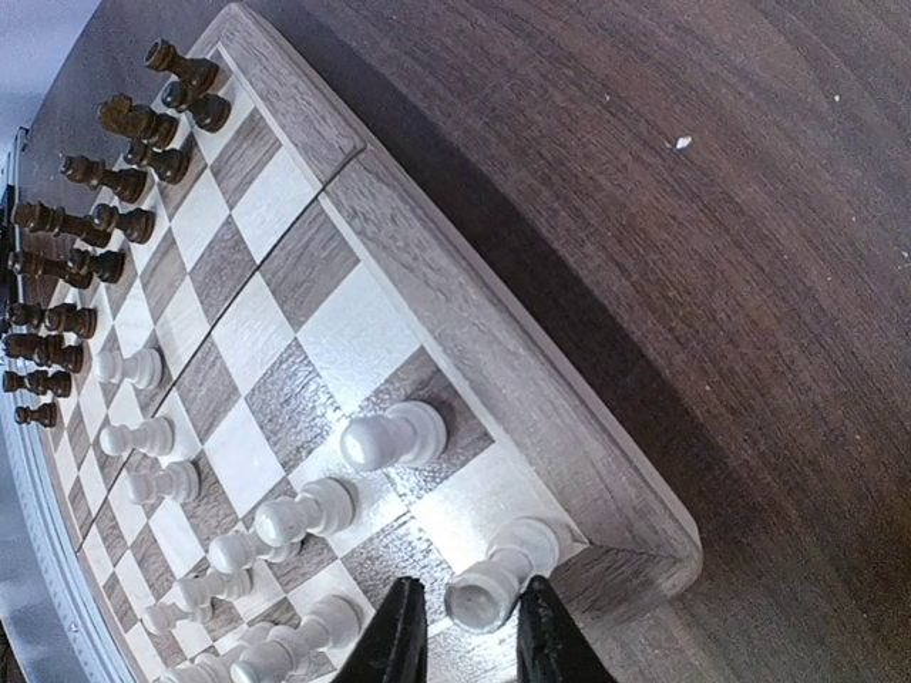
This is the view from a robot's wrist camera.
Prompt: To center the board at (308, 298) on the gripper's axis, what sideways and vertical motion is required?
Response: 4.7 cm left and 4.3 cm up

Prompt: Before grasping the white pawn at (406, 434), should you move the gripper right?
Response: no

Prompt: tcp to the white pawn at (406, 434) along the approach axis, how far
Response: about 2.5 cm

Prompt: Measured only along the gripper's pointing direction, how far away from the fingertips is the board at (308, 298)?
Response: about 6.6 cm

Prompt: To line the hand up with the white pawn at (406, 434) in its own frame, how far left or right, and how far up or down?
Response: 1.4 cm left and 2.5 cm up

